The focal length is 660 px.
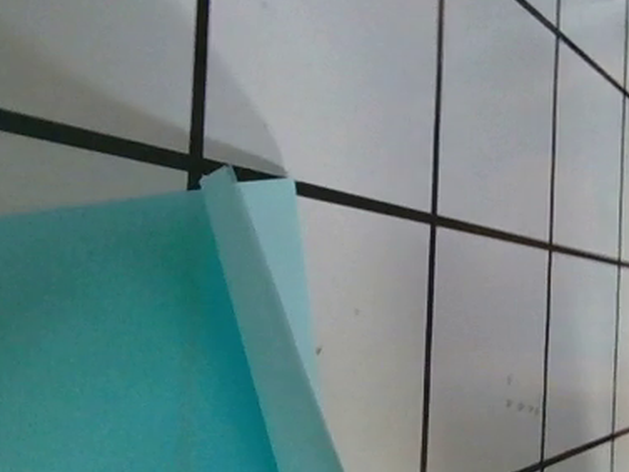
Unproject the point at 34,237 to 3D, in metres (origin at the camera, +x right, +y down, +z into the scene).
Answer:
(-0.051, 0.001, 0.125)

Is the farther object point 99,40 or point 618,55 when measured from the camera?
point 618,55

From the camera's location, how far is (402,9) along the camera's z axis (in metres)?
0.215

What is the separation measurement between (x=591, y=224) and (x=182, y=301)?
25.7 cm

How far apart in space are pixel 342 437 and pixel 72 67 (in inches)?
4.67

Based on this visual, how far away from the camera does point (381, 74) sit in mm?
206

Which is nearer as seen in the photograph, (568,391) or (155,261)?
(155,261)

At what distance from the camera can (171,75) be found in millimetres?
149

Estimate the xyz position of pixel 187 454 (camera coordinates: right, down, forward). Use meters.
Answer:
(-0.028, 0.049, 0.145)

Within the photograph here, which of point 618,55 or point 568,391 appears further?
point 618,55

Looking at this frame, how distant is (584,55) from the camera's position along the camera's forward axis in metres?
0.333

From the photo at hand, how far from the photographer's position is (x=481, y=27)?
253mm

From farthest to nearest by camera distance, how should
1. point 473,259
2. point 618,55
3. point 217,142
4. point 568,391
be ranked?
point 618,55 → point 568,391 → point 473,259 → point 217,142

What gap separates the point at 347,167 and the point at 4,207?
3.82 inches

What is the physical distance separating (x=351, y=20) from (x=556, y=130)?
150 millimetres

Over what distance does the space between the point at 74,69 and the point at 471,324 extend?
6.50 inches

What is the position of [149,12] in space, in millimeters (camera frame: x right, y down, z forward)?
(-35, -47, 145)

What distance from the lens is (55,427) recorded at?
0.125 meters

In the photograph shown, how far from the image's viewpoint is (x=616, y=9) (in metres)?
0.371

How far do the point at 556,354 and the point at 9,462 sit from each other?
24.9 centimetres

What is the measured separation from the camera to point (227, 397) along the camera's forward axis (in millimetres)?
154

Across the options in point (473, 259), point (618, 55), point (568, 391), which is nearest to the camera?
point (473, 259)

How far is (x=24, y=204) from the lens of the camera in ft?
0.406
